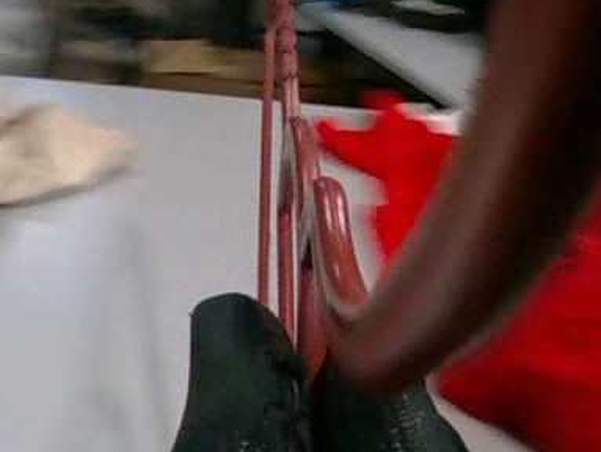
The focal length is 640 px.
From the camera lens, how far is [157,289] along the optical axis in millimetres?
374

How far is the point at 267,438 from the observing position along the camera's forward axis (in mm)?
62

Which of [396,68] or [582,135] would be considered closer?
[582,135]

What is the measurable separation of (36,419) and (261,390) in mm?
238

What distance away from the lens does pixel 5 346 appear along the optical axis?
0.304m

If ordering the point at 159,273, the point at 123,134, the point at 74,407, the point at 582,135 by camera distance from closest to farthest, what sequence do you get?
the point at 582,135, the point at 74,407, the point at 159,273, the point at 123,134

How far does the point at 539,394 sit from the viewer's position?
0.305 meters

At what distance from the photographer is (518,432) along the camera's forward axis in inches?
12.87

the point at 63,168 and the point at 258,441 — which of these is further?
the point at 63,168

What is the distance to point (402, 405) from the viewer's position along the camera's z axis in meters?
0.070

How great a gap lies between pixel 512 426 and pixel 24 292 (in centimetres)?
27.0

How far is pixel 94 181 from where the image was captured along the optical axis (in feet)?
1.590

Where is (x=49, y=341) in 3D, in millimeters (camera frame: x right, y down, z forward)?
(-128, 59, 314)

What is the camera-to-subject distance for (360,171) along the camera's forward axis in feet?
1.993

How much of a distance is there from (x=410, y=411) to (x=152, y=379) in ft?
0.846

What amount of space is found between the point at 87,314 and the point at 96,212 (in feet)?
0.399

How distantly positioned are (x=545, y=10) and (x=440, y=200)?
18mm

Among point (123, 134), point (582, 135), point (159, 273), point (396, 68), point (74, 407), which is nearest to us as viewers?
point (582, 135)

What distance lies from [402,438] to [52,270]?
34.1cm

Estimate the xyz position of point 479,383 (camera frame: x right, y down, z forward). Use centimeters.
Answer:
(8.9, 8.0, 32.4)

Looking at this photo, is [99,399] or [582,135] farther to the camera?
[99,399]

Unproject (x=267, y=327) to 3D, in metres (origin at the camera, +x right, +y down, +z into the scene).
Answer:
(-0.004, 0.013, 0.081)

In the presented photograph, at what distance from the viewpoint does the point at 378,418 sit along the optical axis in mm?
68
